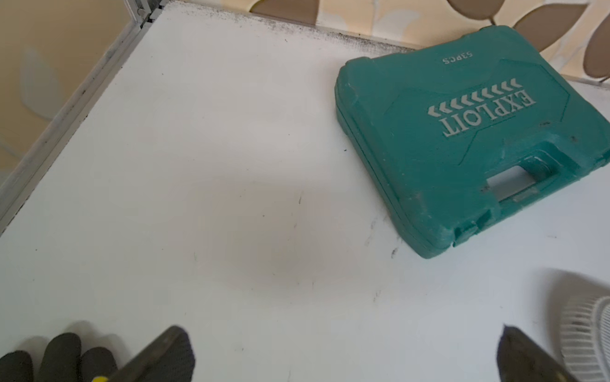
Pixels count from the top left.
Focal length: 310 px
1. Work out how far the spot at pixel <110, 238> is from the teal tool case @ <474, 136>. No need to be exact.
32 centimetres
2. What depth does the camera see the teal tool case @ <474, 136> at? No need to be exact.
26 centimetres
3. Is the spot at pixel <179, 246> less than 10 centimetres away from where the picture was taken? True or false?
false
